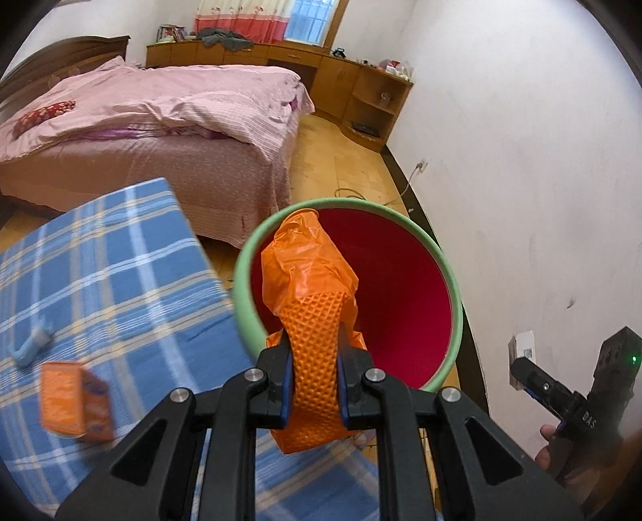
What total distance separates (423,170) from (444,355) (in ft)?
5.019

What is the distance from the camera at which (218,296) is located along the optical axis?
0.205 metres

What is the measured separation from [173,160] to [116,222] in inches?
19.26

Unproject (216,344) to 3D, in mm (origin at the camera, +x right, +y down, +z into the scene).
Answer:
(-79, 63, 176)

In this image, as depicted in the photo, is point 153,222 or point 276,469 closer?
point 276,469

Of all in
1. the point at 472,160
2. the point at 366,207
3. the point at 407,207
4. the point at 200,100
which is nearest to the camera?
the point at 366,207

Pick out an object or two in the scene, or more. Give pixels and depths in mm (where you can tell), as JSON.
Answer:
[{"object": "crumpled orange plastic bag", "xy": [308, 281], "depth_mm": 107}, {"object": "blue plaid table", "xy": [120, 281], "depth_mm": 180}, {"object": "pink bed", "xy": [160, 120], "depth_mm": 534}, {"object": "box", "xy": [521, 345], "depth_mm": 142}, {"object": "orange carton", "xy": [74, 401]}]

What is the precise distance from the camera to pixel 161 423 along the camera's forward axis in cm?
5.0

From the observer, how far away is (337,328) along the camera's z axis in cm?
9.8

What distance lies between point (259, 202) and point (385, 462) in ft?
2.418

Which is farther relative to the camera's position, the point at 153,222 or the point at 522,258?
the point at 522,258

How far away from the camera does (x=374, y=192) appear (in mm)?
1616

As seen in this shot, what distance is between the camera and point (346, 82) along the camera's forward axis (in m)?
2.112

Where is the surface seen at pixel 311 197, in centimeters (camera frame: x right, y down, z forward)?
(-3.4, -37.7, 135.1)

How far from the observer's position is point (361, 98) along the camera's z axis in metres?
2.021

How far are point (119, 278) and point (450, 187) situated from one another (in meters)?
1.408

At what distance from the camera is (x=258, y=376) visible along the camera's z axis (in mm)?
74

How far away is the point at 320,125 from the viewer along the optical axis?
7.589 ft
